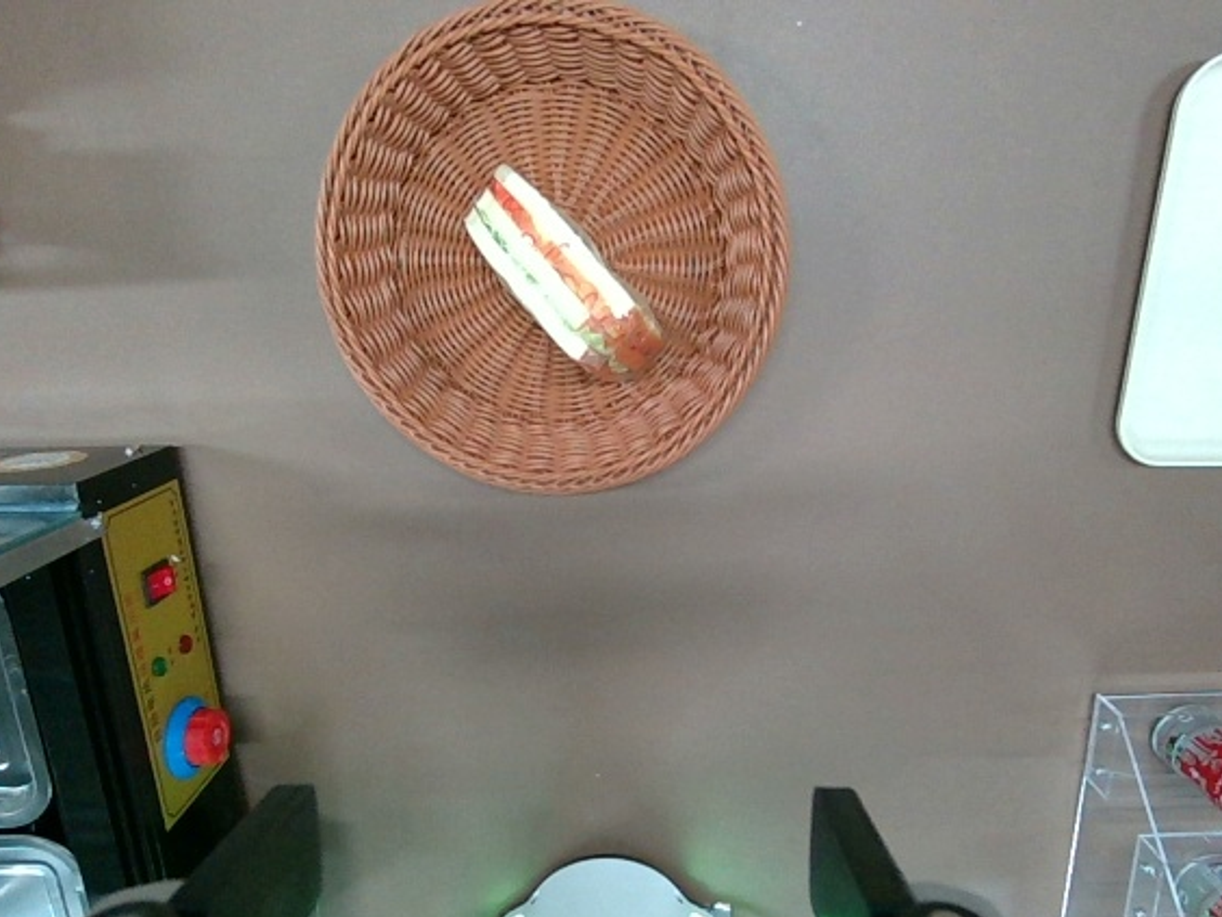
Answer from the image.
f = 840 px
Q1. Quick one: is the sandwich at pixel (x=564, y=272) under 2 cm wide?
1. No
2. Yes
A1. 1

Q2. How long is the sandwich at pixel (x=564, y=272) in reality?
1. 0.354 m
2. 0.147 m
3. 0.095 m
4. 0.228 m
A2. 2

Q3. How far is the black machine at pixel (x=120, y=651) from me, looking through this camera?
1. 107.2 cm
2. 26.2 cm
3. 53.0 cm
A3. 3

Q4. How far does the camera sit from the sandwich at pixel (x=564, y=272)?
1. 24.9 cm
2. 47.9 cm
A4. 2

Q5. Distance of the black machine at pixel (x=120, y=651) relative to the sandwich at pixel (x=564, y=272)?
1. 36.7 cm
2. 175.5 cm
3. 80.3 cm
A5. 1

